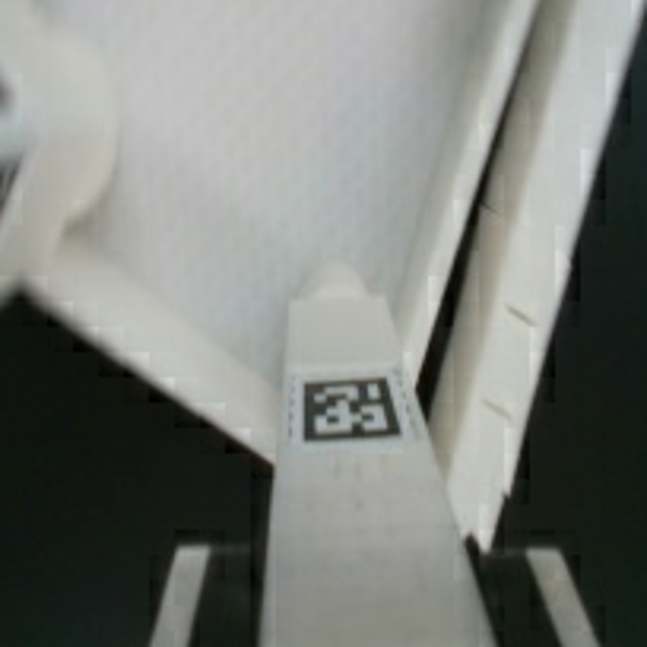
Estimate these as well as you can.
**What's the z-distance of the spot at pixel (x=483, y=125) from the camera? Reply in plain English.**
16.2 cm, roughly.

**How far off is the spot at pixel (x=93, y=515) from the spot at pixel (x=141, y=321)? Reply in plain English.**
~5.6 cm

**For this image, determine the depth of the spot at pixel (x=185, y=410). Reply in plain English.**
Around 19.8 cm.

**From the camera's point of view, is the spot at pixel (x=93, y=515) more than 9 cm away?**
yes

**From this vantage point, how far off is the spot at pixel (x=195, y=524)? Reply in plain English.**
20.5 cm from the camera.

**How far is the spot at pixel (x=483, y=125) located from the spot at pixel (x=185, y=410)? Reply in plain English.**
12.5 cm

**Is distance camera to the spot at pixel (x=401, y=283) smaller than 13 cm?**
no

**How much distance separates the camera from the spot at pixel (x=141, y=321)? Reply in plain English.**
Roughly 17.9 cm from the viewpoint.

